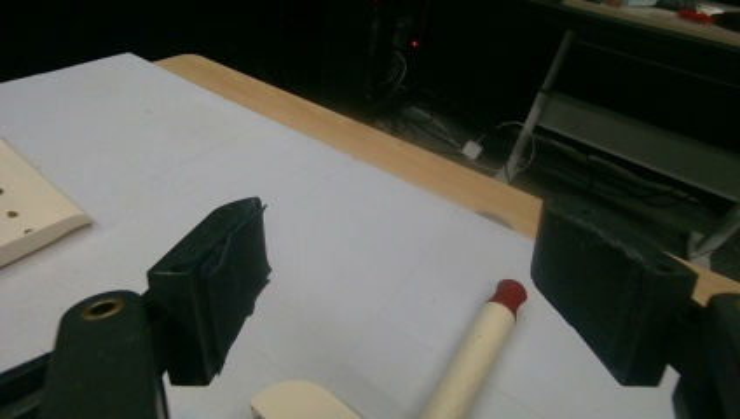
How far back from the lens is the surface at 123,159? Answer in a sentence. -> Looking through the camera, the surface at 123,159 is about 0.356 m away.
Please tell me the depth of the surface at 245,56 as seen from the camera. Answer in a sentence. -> The camera is separated from the surface at 245,56 by 1.301 m.
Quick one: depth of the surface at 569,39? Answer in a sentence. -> The distance from the camera to the surface at 569,39 is 1.263 m.
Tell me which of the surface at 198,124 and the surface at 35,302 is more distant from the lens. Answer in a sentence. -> Comparing the surface at 35,302 and the surface at 198,124, the more distant object is the surface at 198,124.
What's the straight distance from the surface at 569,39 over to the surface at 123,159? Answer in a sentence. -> The distance of the surface at 569,39 from the surface at 123,159 is about 1.384 m.
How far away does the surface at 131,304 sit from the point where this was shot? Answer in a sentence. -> In camera coordinates, the surface at 131,304 has a depth of 0.064 m.
